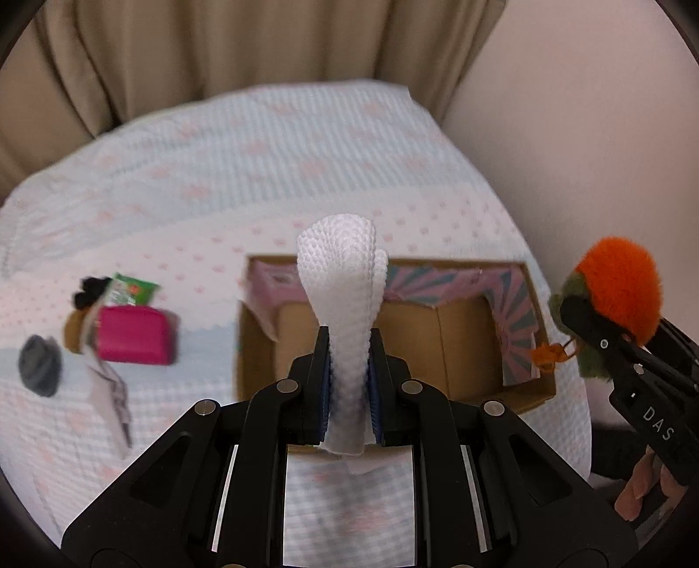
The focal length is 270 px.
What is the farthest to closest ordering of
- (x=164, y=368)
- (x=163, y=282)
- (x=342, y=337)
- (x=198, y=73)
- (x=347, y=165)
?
(x=198, y=73), (x=347, y=165), (x=163, y=282), (x=164, y=368), (x=342, y=337)

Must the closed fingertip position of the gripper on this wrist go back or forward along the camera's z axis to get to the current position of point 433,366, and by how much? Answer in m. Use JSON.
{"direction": "forward", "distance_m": 0.173}

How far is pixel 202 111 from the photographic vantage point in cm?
42.5

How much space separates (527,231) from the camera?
54.2 centimetres

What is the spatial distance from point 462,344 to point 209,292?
33.9cm

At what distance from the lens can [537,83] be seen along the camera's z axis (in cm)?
37.8

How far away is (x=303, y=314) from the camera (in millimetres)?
307

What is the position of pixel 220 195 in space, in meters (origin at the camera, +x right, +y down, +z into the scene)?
(-0.210, -0.121, 0.390)

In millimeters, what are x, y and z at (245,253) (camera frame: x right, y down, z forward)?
(-144, -22, 353)

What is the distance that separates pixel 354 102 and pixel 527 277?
0.49 m

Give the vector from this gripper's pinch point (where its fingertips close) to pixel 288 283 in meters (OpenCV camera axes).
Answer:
(-0.063, -0.020, 0.144)

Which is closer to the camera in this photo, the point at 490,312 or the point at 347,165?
the point at 490,312

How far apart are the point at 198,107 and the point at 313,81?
0.33 meters

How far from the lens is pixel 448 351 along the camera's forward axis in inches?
12.35

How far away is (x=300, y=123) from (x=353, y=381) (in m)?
0.51

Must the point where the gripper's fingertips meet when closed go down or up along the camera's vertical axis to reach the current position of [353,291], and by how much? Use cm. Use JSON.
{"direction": "up", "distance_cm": 2.8}

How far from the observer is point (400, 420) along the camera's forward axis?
65 millimetres

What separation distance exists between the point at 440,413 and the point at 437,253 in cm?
35.5

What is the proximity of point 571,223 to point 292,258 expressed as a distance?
0.55 m

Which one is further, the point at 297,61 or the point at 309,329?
the point at 297,61

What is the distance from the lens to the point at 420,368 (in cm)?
30.1

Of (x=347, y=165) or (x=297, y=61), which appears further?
(x=297, y=61)

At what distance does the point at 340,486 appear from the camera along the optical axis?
9.06 inches

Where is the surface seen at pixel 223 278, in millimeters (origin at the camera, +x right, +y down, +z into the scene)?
(-170, 11, 334)

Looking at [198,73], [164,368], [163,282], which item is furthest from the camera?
[198,73]

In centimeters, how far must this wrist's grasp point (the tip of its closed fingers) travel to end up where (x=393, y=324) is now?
20.1

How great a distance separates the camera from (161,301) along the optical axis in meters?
0.30
